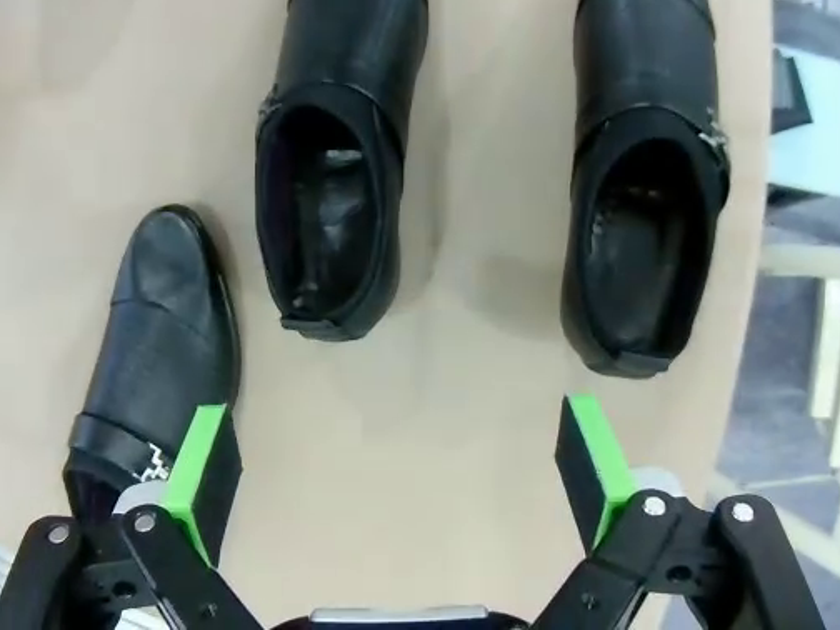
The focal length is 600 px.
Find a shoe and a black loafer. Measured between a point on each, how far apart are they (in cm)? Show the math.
Shoe: at (167, 362), depth ~ 35.2 cm
Black loafer: at (330, 179), depth ~ 32.2 cm
Gap in the image plane ~ 15.2 cm
Depth gap = 35.2 - 32.2 = 3.0 cm
Straight-line distance = sqrt(gap in the image plane**2 + depth gap**2) = sqrt(15.2**2 + 3.0**2) = 15.5 cm
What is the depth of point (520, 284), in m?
0.354
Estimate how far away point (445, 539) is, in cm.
37.4
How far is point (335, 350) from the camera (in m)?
0.379
